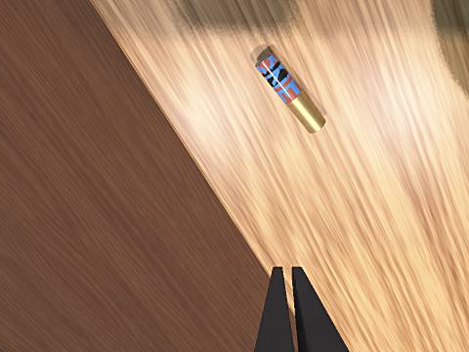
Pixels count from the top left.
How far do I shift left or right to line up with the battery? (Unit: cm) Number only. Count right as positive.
0.8

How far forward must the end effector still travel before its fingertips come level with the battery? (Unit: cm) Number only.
10.3

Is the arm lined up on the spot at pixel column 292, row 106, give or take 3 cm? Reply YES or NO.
YES

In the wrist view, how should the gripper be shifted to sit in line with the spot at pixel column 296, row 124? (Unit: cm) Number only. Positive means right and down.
(1.3, -0.4)

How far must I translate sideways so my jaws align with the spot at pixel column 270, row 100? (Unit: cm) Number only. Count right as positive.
-0.1

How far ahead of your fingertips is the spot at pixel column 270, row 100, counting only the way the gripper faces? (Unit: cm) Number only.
11.4

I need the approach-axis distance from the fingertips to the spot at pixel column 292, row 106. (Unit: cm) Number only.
10.4

